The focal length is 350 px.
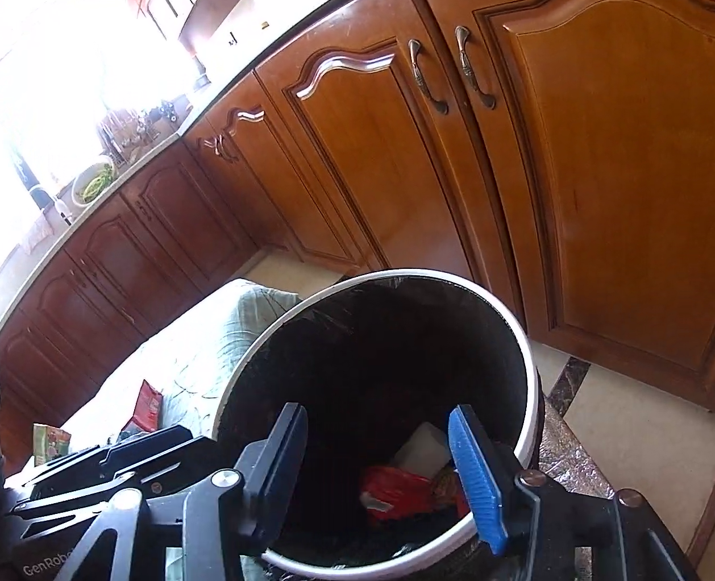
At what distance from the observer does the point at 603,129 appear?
28.1 centimetres

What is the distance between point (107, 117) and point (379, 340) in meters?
1.943

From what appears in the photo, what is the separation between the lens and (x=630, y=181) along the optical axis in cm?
29.4

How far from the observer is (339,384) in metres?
0.285

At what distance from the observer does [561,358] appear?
2.025ft

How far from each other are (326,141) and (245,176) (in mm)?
552

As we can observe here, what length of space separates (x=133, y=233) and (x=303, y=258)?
0.785m

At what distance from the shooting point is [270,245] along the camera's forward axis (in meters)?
1.519

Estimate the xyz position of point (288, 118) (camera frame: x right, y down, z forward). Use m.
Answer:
(-0.152, -0.376, 0.689)

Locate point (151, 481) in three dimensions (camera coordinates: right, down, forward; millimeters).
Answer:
(-82, 72, 104)

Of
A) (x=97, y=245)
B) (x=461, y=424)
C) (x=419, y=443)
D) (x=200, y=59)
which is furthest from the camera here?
(x=200, y=59)

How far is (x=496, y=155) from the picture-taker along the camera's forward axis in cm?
42.0

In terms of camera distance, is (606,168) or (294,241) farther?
(294,241)

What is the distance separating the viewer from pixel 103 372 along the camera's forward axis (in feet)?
4.276

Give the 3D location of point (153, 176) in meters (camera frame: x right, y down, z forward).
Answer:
(-0.887, -0.512, 1.285)

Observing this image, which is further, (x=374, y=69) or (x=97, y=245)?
(x=97, y=245)

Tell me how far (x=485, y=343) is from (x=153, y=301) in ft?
5.158

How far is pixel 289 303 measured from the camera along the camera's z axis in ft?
1.435

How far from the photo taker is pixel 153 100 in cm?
144.9

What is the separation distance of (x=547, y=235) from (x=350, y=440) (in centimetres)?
39.3

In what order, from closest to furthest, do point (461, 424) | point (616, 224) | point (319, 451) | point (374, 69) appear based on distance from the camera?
point (461, 424)
point (319, 451)
point (616, 224)
point (374, 69)

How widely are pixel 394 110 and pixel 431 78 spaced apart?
0.102 metres

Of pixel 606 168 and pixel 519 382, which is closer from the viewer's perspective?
pixel 519 382
